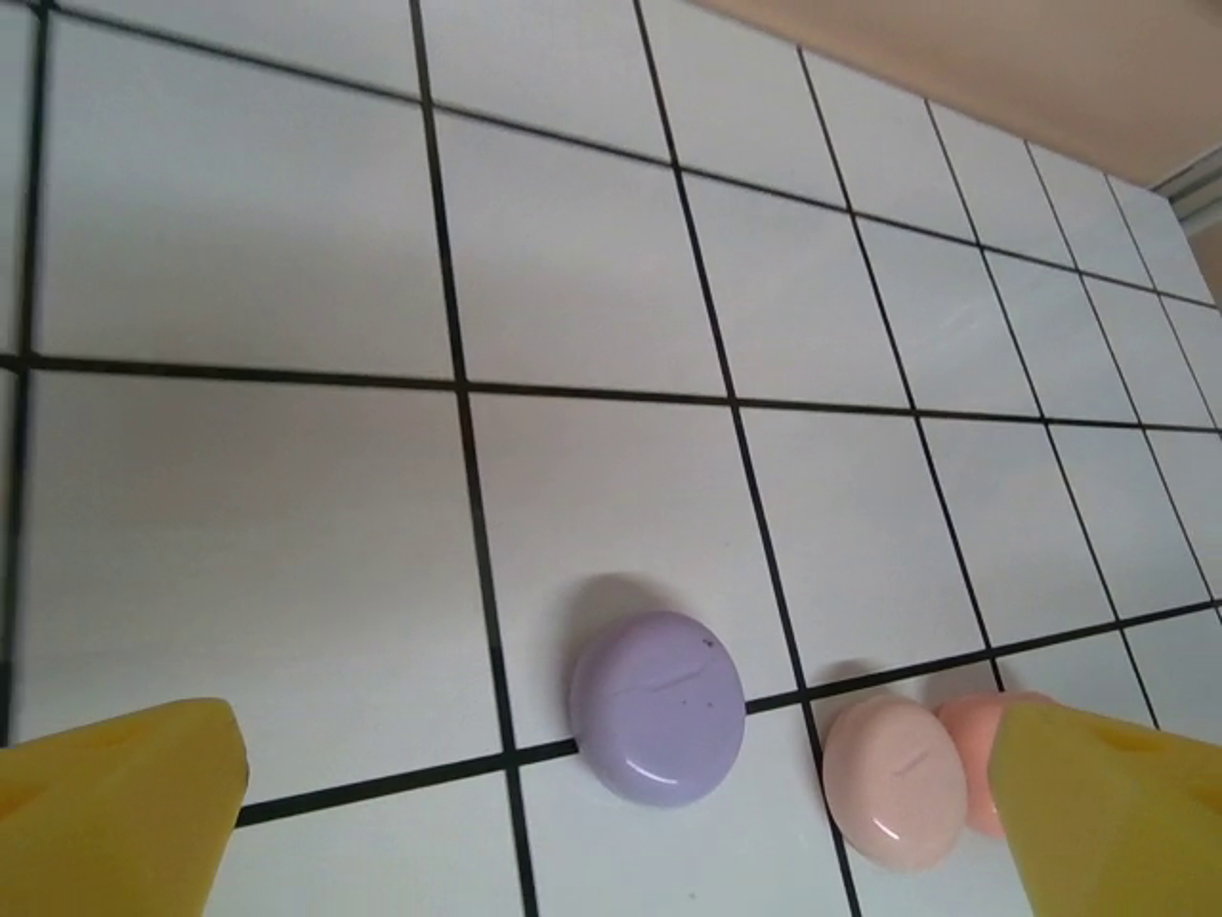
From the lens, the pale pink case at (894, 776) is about 22 centimetres away.
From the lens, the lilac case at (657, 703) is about 19 centimetres away.
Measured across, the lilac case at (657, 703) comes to 5 centimetres.
